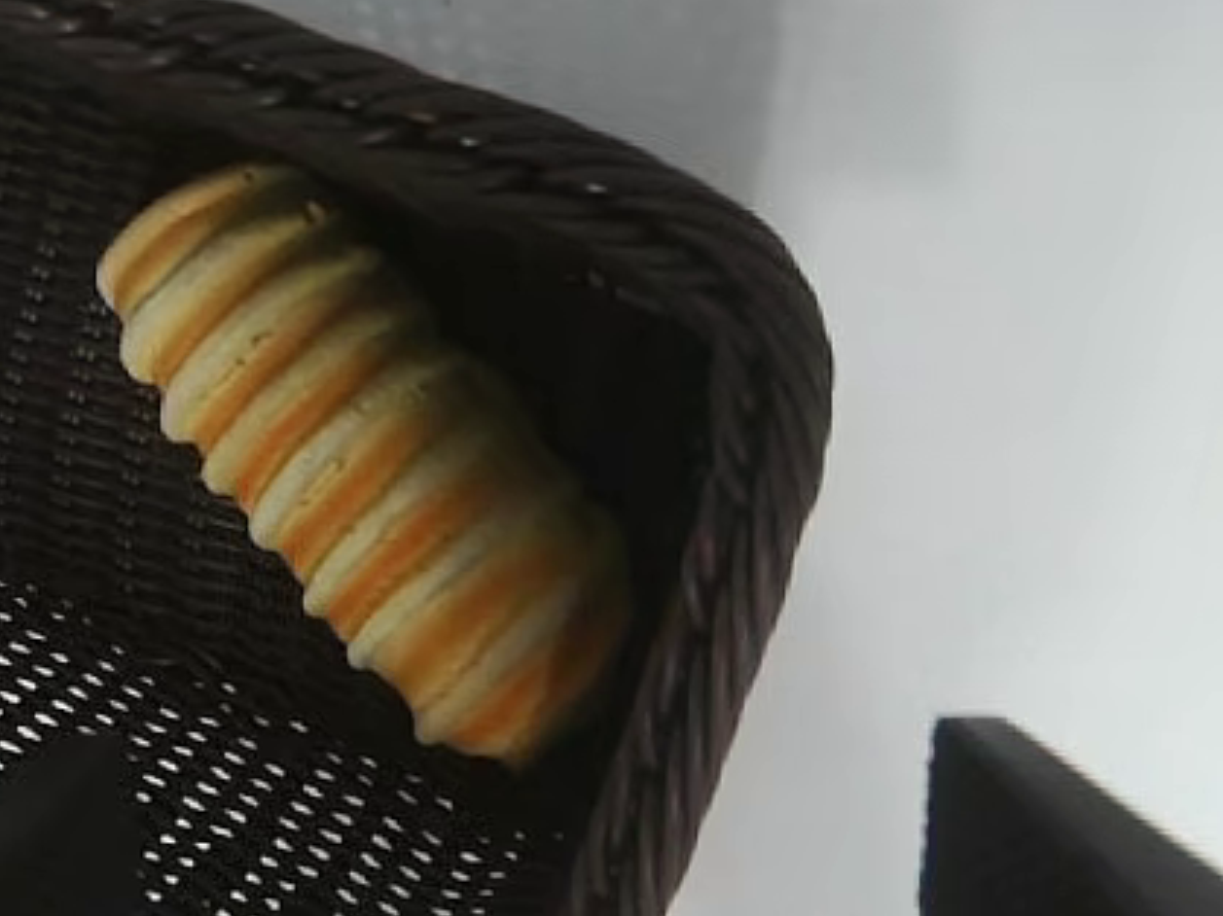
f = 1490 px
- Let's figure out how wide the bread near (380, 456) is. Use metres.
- about 0.059 m
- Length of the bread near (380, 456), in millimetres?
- about 136 mm
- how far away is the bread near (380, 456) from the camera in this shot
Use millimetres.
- about 296 mm
